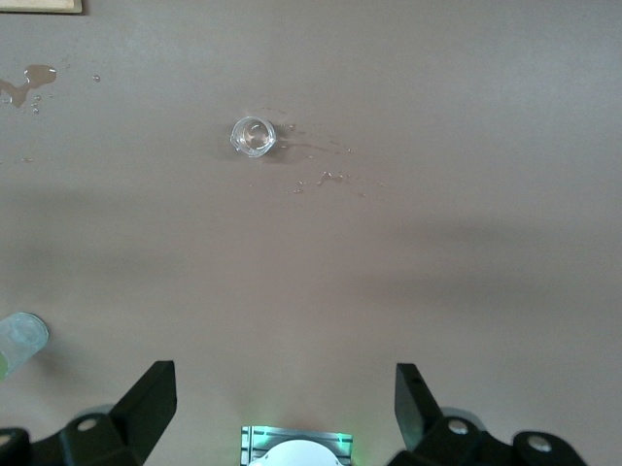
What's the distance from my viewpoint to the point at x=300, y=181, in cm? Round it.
Roughly 53 centimetres.

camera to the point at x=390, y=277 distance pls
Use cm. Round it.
57 centimetres.

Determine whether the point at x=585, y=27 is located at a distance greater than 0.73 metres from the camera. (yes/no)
no

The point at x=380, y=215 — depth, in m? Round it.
Roughly 0.54 metres from the viewpoint.

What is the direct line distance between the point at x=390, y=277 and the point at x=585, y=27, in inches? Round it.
Approximately 16 inches.

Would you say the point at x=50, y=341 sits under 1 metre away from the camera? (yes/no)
yes

